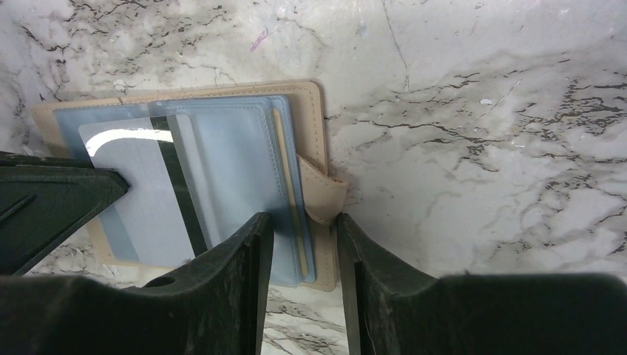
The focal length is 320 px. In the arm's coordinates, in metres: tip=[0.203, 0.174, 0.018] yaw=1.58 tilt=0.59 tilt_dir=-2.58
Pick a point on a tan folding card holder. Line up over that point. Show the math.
Tan folding card holder: pixel (323, 188)
Going straight down, the gripper lands at: (304, 220)
Error right in the picture ≈ 0.010 m
Error up in the picture ≈ 0.018 m
Picture right, in the arm's axes = (cos(yaw), sin(yaw)) = (cos(1.58), sin(1.58)) = (-0.009, 1.000)
Picture up, in the arm's axes = (-sin(yaw), cos(yaw)) = (-1.000, -0.009)
Move = error right × picture right + error up × picture up = 0.010 × (-0.009, 1.000) + 0.018 × (-1.000, -0.009) = (-0.018, 0.010) m
Goal = tip + move = (0.203, 0.174) + (-0.018, 0.010) = (0.185, 0.184) m
Length of the move = √((-0.018)² + 0.010²) = 0.021 m
Lined up before the move (within 0.02 m)? 0.021 ≥ 0.02, so no
